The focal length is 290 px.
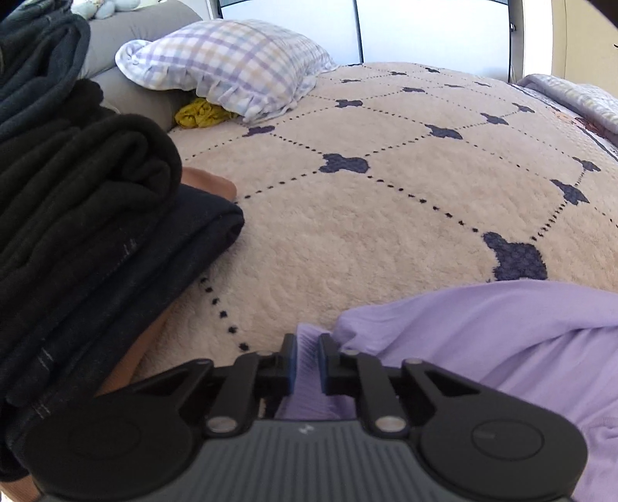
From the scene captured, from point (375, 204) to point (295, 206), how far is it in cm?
7.7

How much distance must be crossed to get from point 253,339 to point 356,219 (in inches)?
5.48

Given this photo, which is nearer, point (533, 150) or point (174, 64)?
point (533, 150)

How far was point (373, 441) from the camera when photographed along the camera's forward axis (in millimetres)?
54

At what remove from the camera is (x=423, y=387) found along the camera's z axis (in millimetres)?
75

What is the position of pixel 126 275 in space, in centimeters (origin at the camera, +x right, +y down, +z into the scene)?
(-9.8, 0.2, 13.7)

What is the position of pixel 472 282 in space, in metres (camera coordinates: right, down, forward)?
(0.122, 0.008, 0.187)

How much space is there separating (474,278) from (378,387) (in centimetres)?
15.4

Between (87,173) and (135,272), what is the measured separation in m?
0.063

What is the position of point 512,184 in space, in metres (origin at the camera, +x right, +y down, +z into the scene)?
(0.247, -0.105, 0.270)

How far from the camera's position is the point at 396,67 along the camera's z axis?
843 mm

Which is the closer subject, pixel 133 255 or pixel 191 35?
pixel 133 255

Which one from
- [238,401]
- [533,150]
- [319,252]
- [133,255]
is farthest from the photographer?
[533,150]

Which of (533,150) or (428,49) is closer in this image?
(533,150)

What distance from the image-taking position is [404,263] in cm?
21.0

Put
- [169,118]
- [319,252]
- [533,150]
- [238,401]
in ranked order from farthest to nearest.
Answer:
[169,118] > [533,150] > [319,252] > [238,401]

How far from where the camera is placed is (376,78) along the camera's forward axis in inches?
27.57

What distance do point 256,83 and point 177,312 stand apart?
1.611 feet

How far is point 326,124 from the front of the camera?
1.451 ft

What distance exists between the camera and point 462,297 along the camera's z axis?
16.2 centimetres

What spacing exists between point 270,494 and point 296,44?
3.111 feet

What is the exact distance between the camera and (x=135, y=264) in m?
0.143

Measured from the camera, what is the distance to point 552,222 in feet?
0.711
